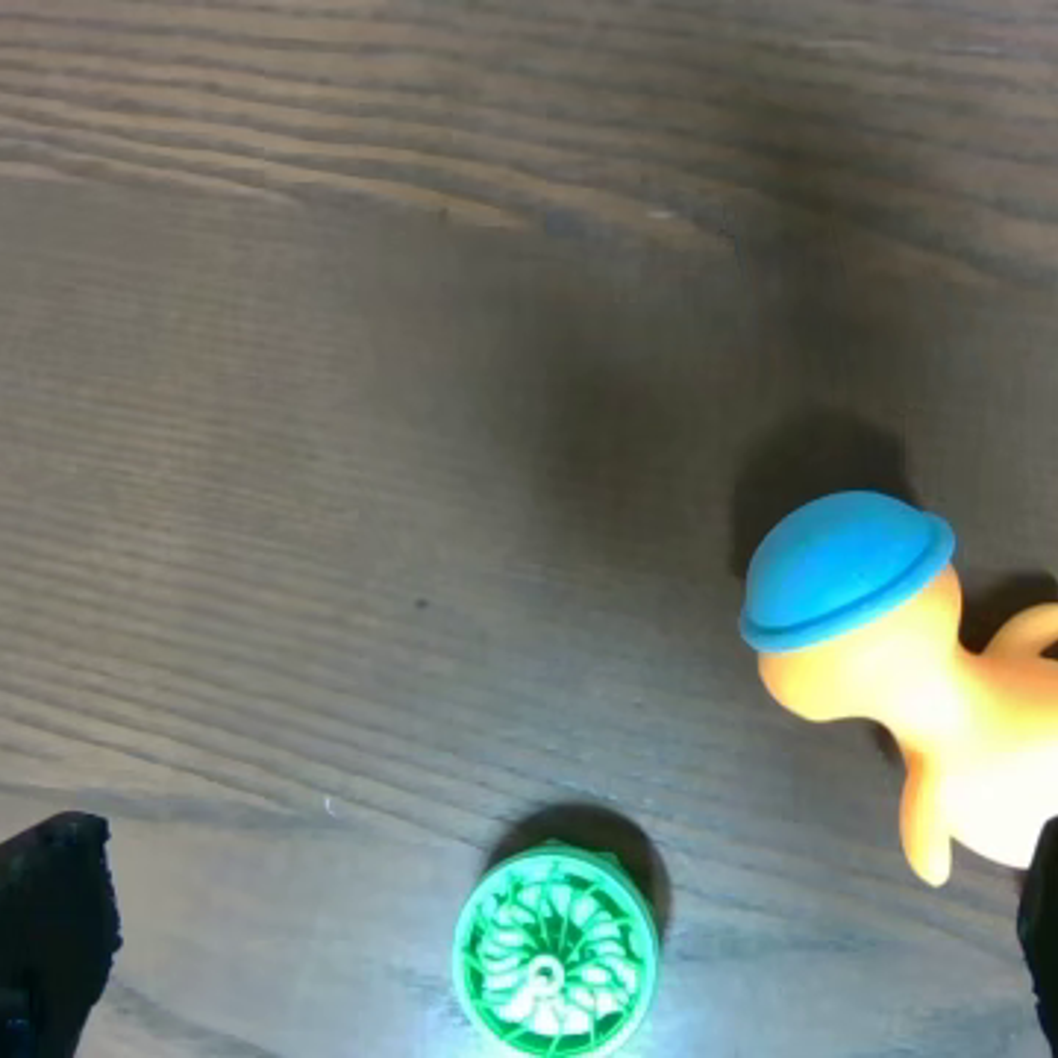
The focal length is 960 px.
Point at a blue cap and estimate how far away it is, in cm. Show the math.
Pixel: (850, 556)
Opposite edges: (741, 611), (933, 515)
Span in pixels = √((933 − 741)² + (611 − 515)²) = 215 px
True span ≈ 4.9 cm
Distance from the camera = focal length × true span / span in pixels = 960 × 4.9 / 215 = 21.9 cm
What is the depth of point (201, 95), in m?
0.310
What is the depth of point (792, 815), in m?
0.254
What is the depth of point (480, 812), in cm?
26.5
